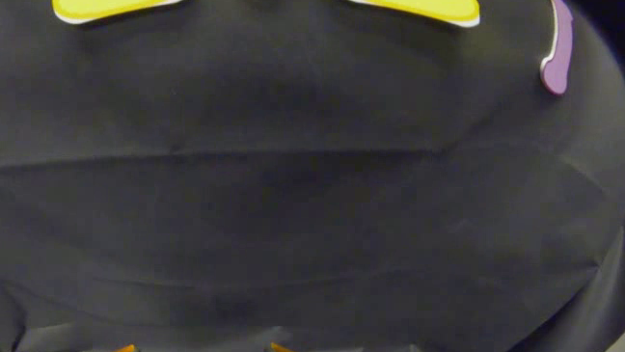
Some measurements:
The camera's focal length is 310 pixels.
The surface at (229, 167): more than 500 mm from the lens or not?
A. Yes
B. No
B.
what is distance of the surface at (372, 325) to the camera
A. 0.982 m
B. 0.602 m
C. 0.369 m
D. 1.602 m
B.
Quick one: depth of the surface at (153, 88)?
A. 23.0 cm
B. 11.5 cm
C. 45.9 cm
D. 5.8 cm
A.
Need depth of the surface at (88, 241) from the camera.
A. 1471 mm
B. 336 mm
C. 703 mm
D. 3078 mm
B.
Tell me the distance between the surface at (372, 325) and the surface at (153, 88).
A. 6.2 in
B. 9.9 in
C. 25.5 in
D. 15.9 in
C.
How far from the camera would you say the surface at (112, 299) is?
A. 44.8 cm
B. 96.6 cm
A.
